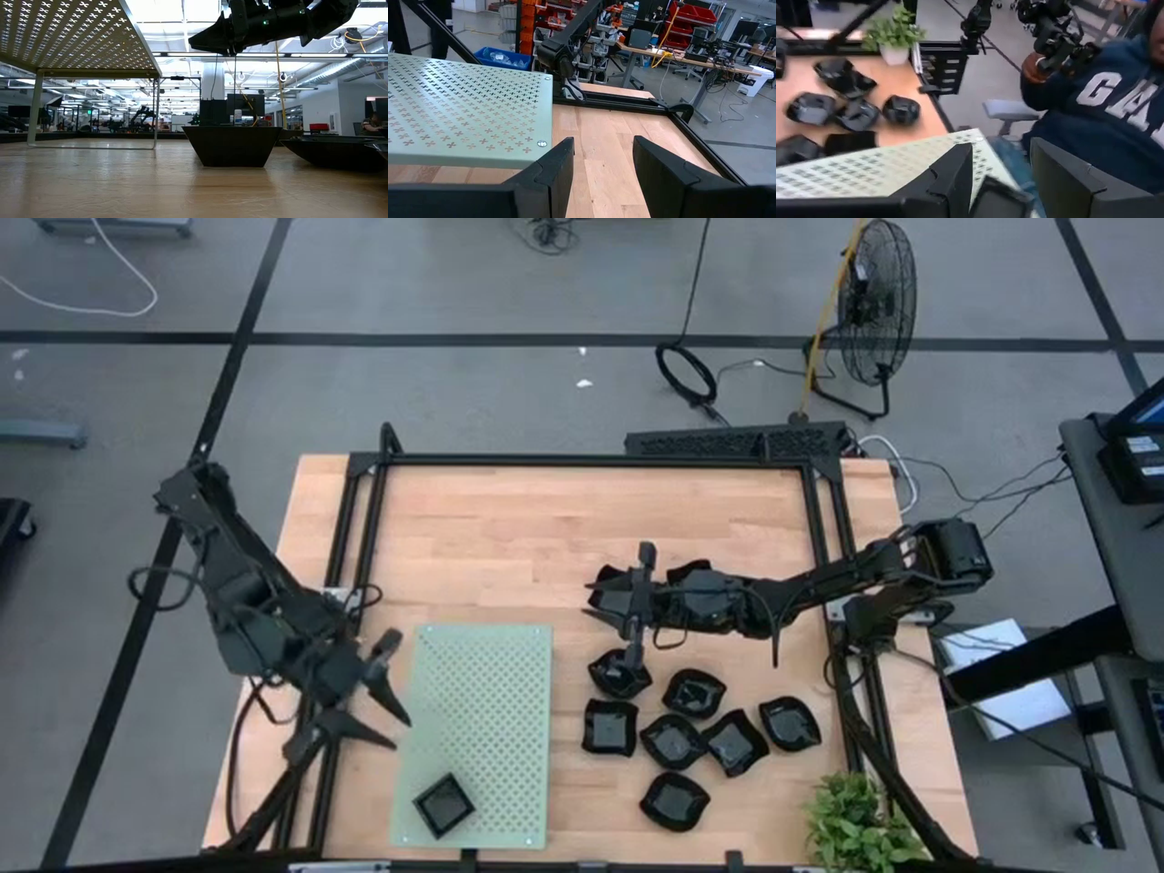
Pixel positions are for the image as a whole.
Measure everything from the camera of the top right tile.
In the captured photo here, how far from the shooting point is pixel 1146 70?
0.595 meters

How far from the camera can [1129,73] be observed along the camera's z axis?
0.612 metres

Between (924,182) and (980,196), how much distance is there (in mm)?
209

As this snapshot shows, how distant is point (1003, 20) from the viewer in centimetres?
446.6

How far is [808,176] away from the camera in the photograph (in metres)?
0.251

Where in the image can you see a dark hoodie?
(1118, 110)

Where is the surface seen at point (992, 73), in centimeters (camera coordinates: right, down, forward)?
(27.4, -42.1, 273.9)

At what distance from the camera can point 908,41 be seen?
652 millimetres

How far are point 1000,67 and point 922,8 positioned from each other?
1.844 m

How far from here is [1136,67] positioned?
2.005ft

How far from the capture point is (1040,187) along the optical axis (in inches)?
3.65

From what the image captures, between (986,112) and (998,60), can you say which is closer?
(986,112)

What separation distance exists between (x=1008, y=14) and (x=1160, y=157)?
492.6cm

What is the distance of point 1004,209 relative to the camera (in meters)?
0.251

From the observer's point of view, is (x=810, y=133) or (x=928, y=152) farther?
(x=810, y=133)

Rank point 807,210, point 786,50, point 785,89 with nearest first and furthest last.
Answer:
point 807,210, point 786,50, point 785,89

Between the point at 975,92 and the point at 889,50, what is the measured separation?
1.698 m

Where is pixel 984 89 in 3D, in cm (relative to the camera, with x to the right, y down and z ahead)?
(16.0, -20.6, 242.0)
